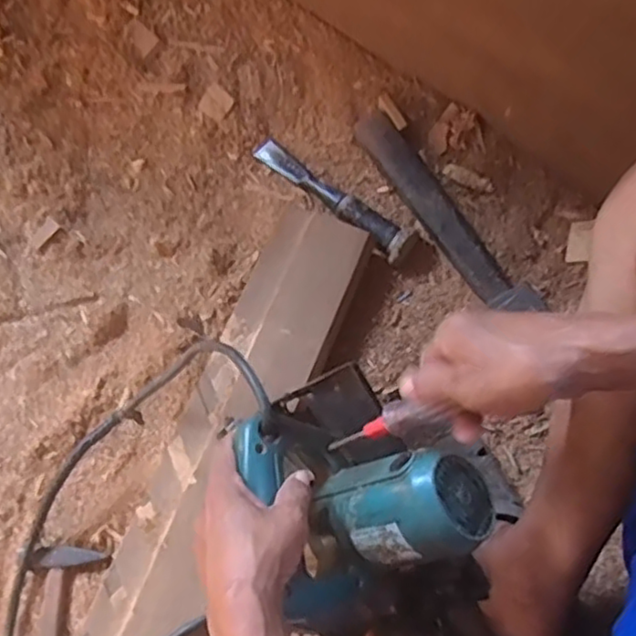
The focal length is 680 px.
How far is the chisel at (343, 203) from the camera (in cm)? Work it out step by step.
Opposite edges: (264, 141), (408, 254)
Real size ≈ 22.1 cm
Size in pixels = √((408 - 264)² + (254 - 141)²) = 183 px
Depth = focal length · real size / size in pixels = 680 · 22.1 / 183 = 82.1 cm
